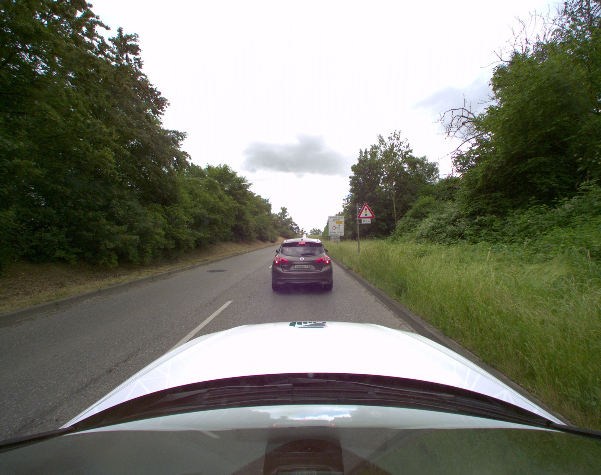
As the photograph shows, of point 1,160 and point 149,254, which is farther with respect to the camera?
point 149,254

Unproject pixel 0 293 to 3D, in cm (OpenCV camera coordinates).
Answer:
(-703, 131, 521)

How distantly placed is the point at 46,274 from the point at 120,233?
2849 mm

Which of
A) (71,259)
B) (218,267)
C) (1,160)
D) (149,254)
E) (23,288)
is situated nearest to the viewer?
(1,160)

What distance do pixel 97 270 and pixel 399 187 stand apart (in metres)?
30.4

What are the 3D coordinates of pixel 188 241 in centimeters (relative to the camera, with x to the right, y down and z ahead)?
(-642, 27, 1241)

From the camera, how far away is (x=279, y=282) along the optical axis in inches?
239

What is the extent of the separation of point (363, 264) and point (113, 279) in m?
8.46

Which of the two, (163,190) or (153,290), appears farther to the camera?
(163,190)

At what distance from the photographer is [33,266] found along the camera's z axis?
21.7 feet

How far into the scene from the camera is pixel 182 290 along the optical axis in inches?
256

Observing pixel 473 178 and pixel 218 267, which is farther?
pixel 473 178

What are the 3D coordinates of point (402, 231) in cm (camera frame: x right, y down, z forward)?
(936, -41, 2153)

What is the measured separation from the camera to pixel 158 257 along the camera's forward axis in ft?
36.6

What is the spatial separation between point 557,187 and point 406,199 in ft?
58.1

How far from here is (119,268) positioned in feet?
29.0

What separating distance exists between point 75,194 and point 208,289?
5966 mm

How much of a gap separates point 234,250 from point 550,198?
72.8 ft

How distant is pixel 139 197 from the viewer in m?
10.7

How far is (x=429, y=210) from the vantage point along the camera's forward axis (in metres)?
21.4

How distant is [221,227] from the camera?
815 inches

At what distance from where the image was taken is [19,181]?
17.1 feet

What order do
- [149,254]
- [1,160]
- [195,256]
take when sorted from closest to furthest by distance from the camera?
1. [1,160]
2. [149,254]
3. [195,256]
